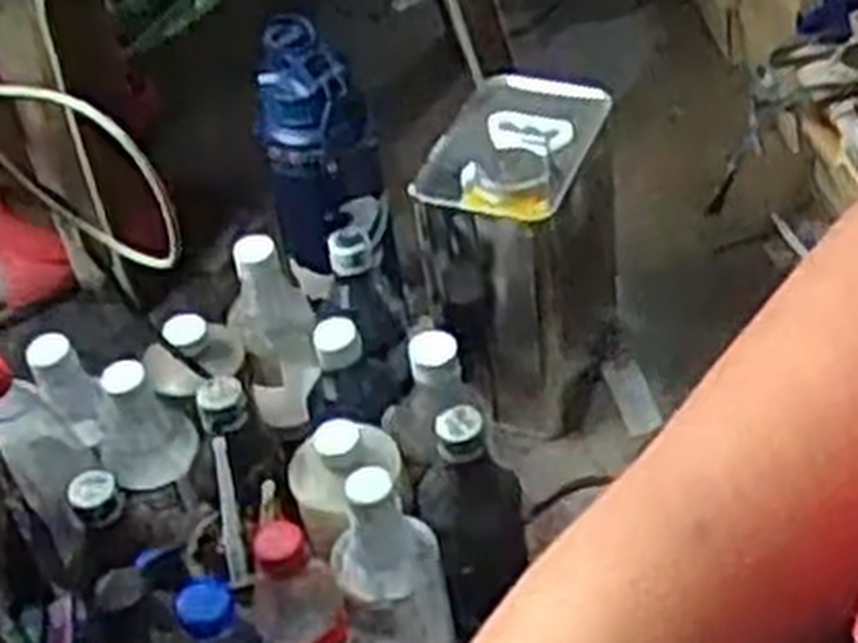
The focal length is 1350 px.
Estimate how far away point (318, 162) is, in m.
1.00
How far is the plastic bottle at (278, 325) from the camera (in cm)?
102.5
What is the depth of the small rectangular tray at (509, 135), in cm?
99.2
